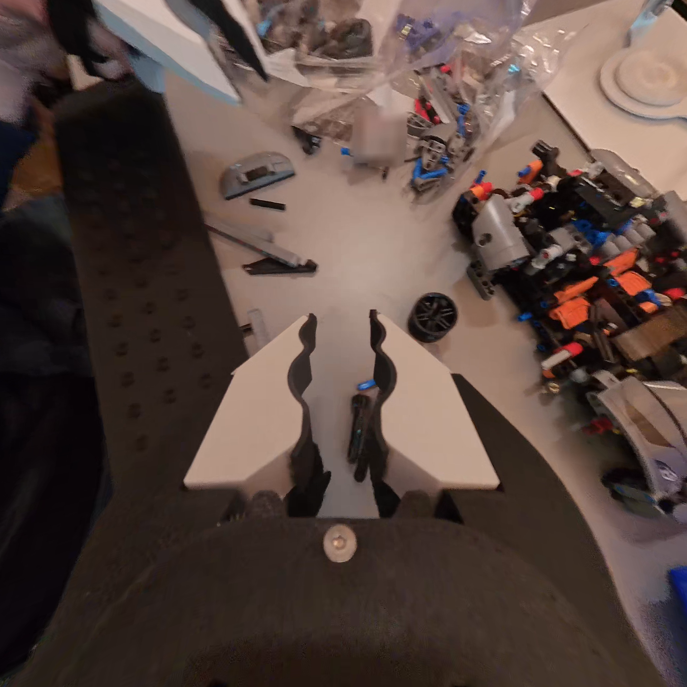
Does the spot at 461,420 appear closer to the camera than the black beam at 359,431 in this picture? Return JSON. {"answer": true}
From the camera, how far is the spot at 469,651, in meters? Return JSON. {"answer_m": 0.039}
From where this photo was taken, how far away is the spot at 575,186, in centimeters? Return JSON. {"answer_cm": 17.1}
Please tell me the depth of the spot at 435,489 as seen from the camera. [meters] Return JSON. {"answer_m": 0.063}
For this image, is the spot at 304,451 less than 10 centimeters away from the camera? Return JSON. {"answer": true}
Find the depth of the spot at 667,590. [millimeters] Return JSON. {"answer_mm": 164}
